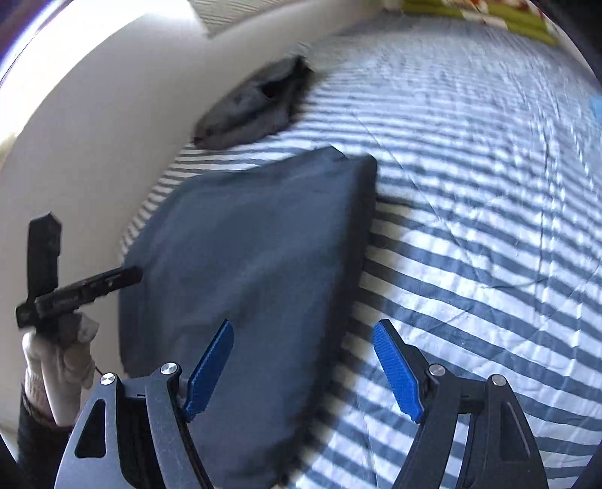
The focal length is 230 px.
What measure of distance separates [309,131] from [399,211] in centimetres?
16.6

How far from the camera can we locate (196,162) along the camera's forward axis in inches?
14.67

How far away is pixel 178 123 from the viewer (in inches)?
17.92

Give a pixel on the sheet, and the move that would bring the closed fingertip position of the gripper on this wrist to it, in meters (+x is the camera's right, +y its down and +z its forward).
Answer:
(489, 245), offset (0.123, -0.046, -0.011)

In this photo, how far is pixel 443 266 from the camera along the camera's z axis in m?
0.130

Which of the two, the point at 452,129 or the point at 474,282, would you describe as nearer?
the point at 474,282

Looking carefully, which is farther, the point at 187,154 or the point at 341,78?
the point at 187,154

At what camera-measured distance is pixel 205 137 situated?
345 millimetres

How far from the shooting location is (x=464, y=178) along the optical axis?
0.474 ft

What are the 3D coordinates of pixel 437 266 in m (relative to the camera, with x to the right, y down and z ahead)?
(0.087, 0.005, 0.132)

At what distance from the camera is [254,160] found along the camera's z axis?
277mm

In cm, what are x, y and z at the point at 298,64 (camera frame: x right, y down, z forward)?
(-0.5, -34.6, 30.9)

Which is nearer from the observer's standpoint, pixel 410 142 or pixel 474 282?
pixel 474 282

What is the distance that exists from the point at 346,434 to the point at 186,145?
1.957ft

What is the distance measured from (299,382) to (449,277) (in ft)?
0.367

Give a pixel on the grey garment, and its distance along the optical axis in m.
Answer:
(252, 105), 0.271 m

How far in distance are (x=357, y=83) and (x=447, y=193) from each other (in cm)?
25.5

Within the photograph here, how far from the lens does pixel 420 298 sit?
0.131 meters

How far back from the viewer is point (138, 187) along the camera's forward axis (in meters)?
0.445
